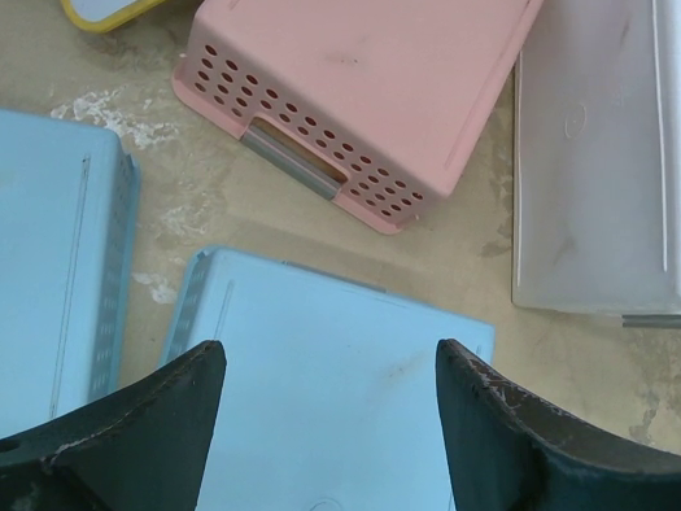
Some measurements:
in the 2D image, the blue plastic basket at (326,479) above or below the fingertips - below
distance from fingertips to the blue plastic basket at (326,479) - 164 millimetres
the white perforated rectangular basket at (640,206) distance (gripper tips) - 257 millimetres
